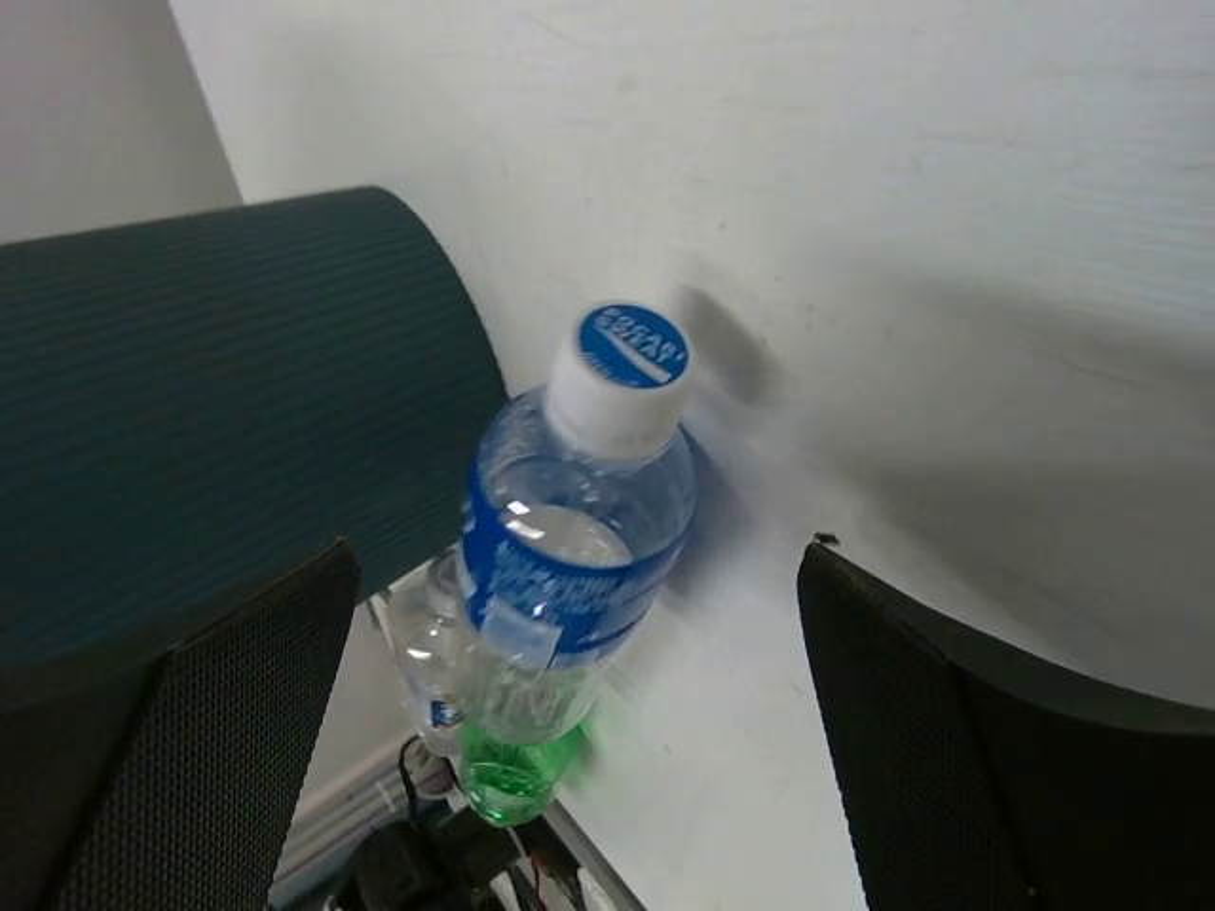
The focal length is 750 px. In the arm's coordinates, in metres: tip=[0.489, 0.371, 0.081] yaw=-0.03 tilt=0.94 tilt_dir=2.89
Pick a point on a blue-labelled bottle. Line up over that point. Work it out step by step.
Blue-labelled bottle: at (579, 503)
Going straight down, the gripper lands at: (791, 437)
Gap right in the image ≈ -0.024 m
Gap up in the image ≈ -0.015 m
Image right, in the arm's axes = (cos(yaw), sin(yaw)) = (cos(-0.03), sin(-0.03)) = (1.000, -0.030)
Image up, in the arm's axes = (-sin(yaw), cos(yaw)) = (0.030, 1.000)
Move = gap right · image right + gap up · image up = -0.024 · (1.000, -0.030) + (-0.015) · (0.030, 1.000) = (-0.024, -0.014) m
New position = tip + move = (0.489, 0.371) + (-0.024, -0.014) = (0.465, 0.357) m
Length of the move = √((-0.024)² + (-0.014)²) = 0.028 m
Lined up before the move (within 0.02 m)? 0.028 ≥ 0.02, so no
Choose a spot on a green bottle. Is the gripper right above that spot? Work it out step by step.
Green bottle: at (507, 779)
Going straight down, the gripper lands at: (791, 437)
Gap right in the image ≈ -0.095 m
Gap up in the image ≈ -0.268 m
Image right, in the arm's axes = (cos(yaw), sin(yaw)) = (cos(-0.03), sin(-0.03)) = (1.000, -0.030)
Image up, in the arm's axes = (-sin(yaw), cos(yaw)) = (0.030, 1.000)
Move = gap right · image right + gap up · image up = -0.095 · (1.000, -0.030) + (-0.268) · (0.030, 1.000) = (-0.103, -0.265) m
New position = tip + move = (0.489, 0.371) + (-0.103, -0.265) = (0.386, 0.106) m
Length of the move = √((-0.103)² + (-0.265)²) = 0.284 m
Lined up (within 0.02 m)? 0.284 ≥ 0.02, so no
